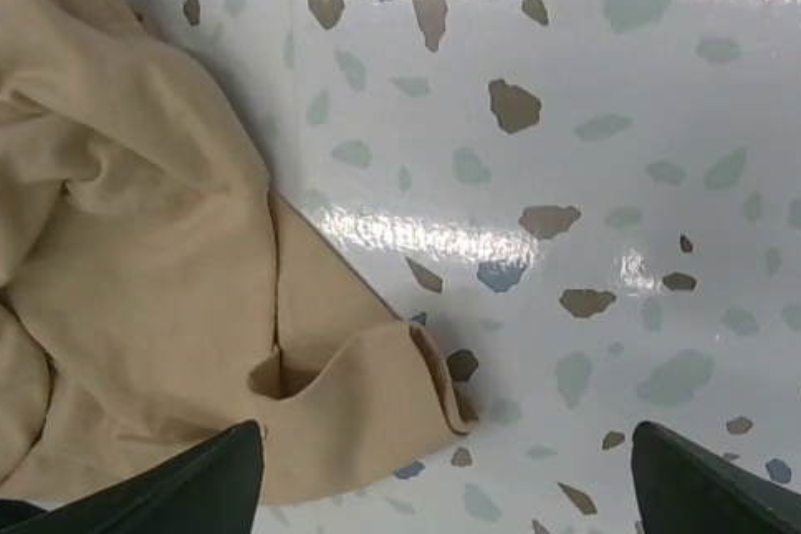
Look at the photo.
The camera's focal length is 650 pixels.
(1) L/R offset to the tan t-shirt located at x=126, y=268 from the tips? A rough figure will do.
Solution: Probably 15 centimetres left.
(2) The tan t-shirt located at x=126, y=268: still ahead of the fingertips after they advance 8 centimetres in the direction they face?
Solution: Yes.
